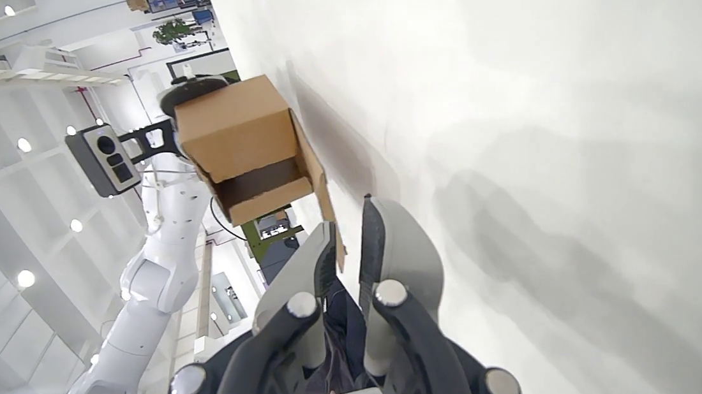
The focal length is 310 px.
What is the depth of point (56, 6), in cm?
472.7
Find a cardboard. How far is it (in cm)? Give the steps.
Position in the image: (237, 130)
Edge pixels: (182, 148), (289, 112)
Size in pixels = sqrt((289 - 182)**2 + (148 - 112)**2) = 113 px
True size ~ 7.8 cm
Depth = focal length * true size / size in pixels = 310 * 7.8 / 113 = 21.4 cm
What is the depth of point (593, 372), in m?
0.083
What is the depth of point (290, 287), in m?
0.094
